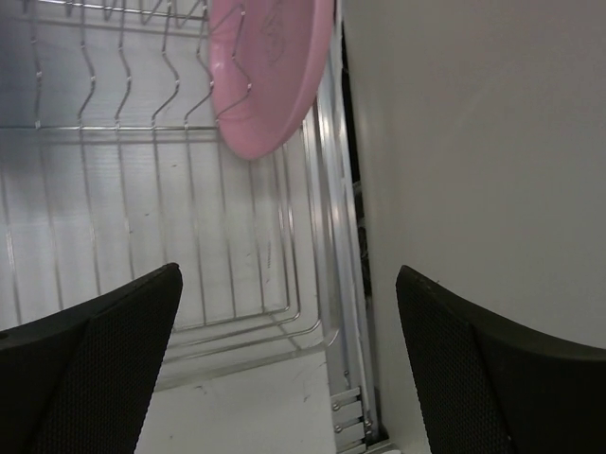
Looking through the camera, the point at (547, 152) is about 10.5 inches away.
Measured in 3D, the distance from the point at (505, 367) to the point at (240, 412) is 15.5 inches.
Seen from the camera, the point at (230, 150) lies at a depth of 15.5 inches.
Measured from the camera, the closer of the point at (525, 131) and the point at (153, 255) is the point at (525, 131).
From the viewpoint of this photo, the point at (505, 367) is 2.7 inches away.
Compared with the point at (494, 412), the point at (240, 412) is farther from the lens by 13.1 inches.
